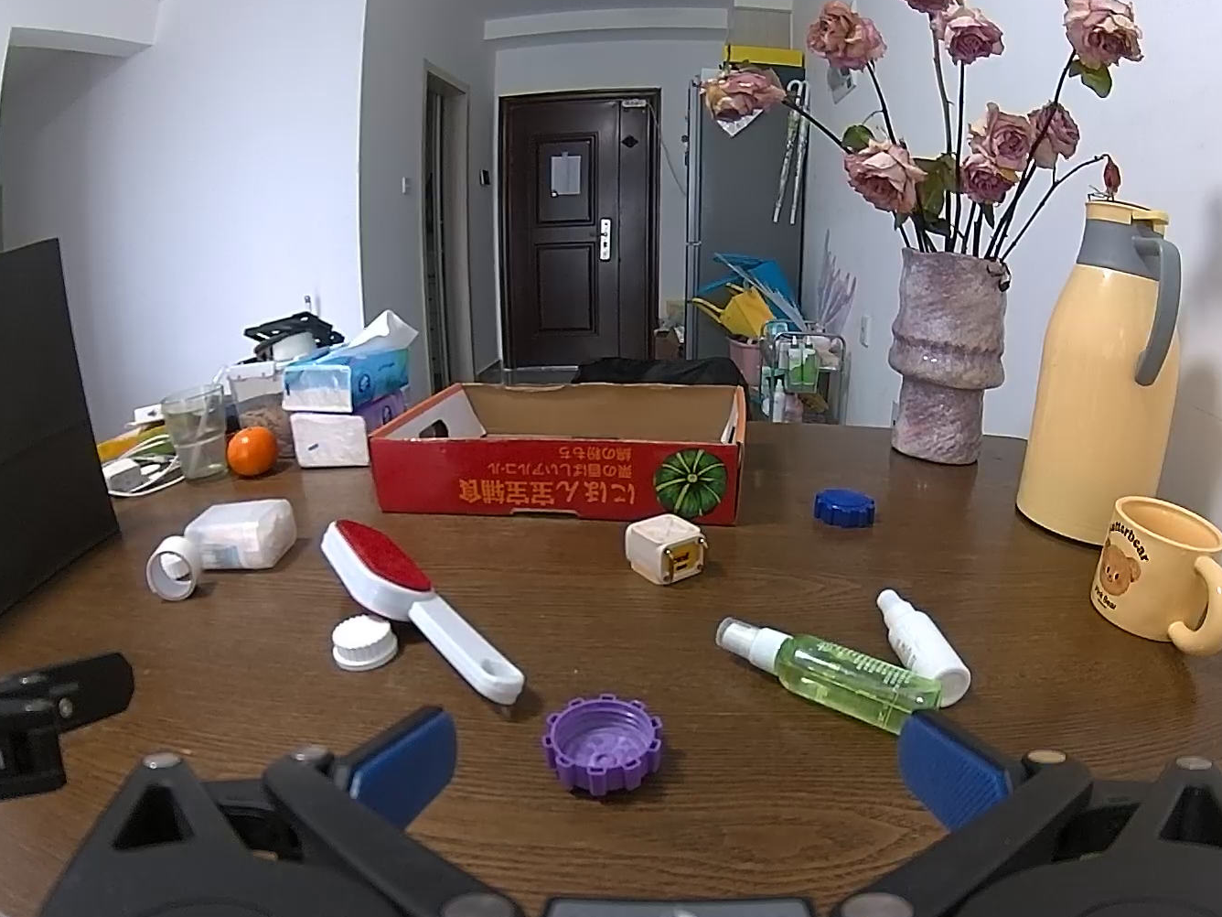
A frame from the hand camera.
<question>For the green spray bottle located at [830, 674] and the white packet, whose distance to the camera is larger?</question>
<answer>The white packet.</answer>
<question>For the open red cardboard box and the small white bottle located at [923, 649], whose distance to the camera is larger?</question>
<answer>The open red cardboard box.</answer>
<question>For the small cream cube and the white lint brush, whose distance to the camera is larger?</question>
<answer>The small cream cube.</answer>
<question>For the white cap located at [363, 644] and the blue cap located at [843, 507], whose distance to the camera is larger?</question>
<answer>The blue cap.</answer>
